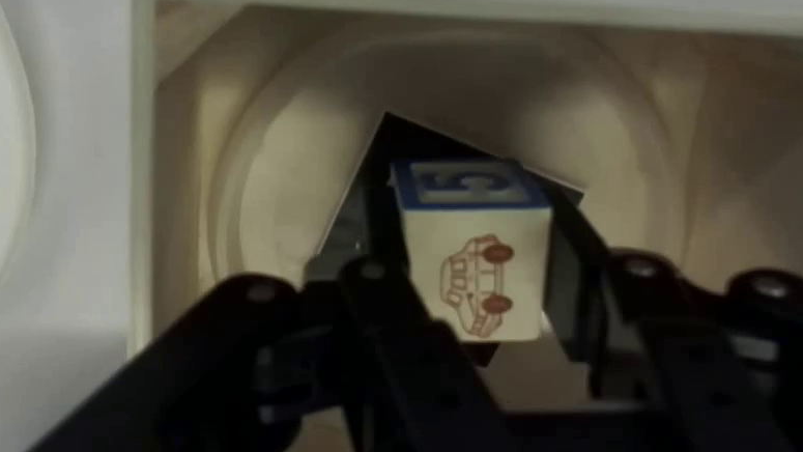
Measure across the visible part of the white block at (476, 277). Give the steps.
Actual size ~ 3.9 cm
Endpoints: (471, 160), (479, 342)
Size in pixels = sqrt((479 - 471)**2 + (342 - 160)**2) = 182 px
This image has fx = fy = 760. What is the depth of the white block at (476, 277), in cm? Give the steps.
Depth = focal length * actual size / size in pixels = 760 * 3.9 / 182 = 16.3 cm
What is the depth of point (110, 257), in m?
0.200
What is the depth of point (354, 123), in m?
0.186
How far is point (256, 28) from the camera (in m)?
0.179
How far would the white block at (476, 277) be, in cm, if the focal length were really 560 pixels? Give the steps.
Depth = focal length * actual size / size in pixels = 560 * 3.9 / 182 = 12.0 cm
